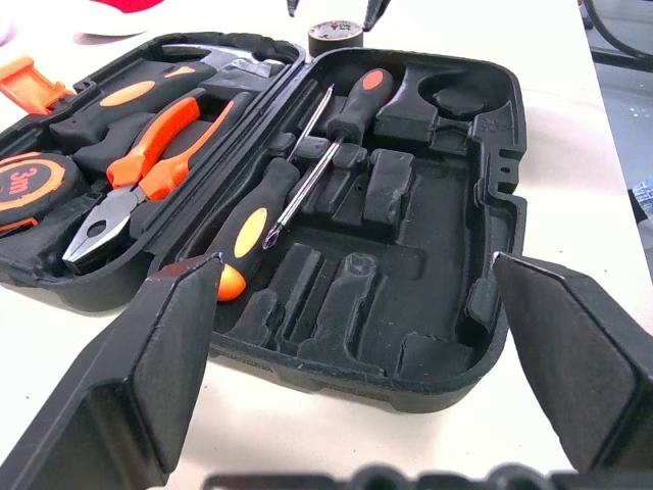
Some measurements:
[request] Say the depth of the surface at (33, 255). Reply in plain English.
[reply] Estimated at 17 centimeters.
[request] Checking: how far is the surface at (124, 360) from my camera right now? Reply in plain English.
[reply] Estimated at 6 centimeters.
[request] What distance is the small dark tape roll at (336, 34) from the camera at? Reply in plain English.
[reply] I'd say 34 centimeters.
[request] Order the surface at (478, 238) and the surface at (314, 408) by distance to the camera: which is closest? Reply in plain English.
[reply] The surface at (314, 408) is closer to the camera.
[request] Calculate the distance from the surface at (24, 261) to the small dark tape roll at (336, 34). Reply in plain English.
[reply] Best guess: 28 centimeters.
